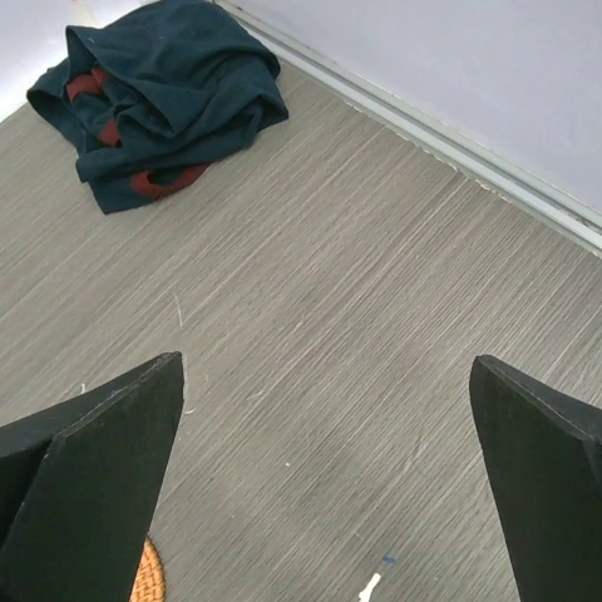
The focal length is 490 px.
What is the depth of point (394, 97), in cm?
46.0
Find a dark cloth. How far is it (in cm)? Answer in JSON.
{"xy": [156, 94], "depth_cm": 37.8}
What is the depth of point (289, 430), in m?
0.33
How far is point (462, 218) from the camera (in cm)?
38.2
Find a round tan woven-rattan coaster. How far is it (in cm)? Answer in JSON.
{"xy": [151, 583], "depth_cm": 30.5}
